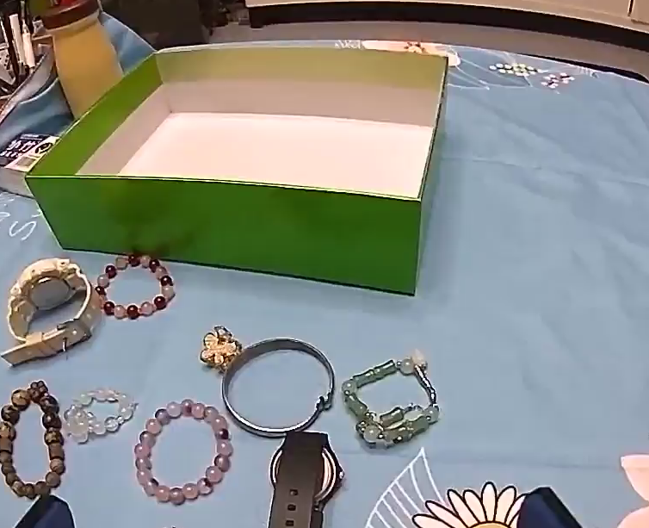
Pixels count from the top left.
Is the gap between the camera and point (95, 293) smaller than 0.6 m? Yes
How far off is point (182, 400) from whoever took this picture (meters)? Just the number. 0.273
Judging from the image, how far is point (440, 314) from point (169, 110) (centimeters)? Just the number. 35.4
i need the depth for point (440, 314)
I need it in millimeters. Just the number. 311
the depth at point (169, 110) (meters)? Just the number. 0.510
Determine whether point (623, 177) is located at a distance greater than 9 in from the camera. Yes
